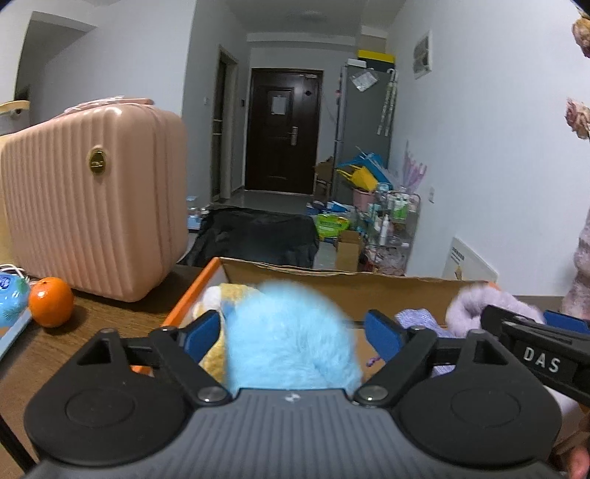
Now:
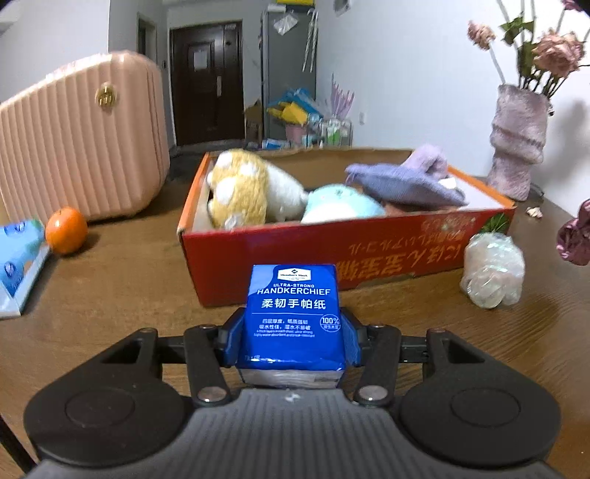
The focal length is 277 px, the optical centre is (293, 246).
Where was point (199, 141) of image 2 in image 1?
[268, 189]
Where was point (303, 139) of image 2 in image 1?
[369, 208]
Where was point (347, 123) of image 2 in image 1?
[416, 198]
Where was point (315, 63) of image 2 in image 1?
[391, 128]
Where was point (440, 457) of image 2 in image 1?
on the gripper
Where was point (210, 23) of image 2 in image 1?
[292, 68]
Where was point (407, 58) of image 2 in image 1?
[486, 135]
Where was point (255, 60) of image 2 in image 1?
[332, 115]
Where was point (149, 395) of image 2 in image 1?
on the gripper
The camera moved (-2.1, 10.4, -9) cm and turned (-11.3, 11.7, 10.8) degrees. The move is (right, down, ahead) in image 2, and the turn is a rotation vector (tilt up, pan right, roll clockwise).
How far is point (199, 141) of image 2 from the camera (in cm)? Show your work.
Same point in image 1: (268, 189)
Lens distortion: too large to triangulate
Estimated depth: about 426.2 cm
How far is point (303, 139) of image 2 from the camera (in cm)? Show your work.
Same point in image 1: (369, 208)
Lens distortion: small
With the camera's turn undone = (369, 208) rotated by (11.3, -11.7, -10.8) degrees = (299, 144)
Parallax in y = 144 - 139 = 5 px, too small to triangulate
Estimated depth: about 227.2 cm
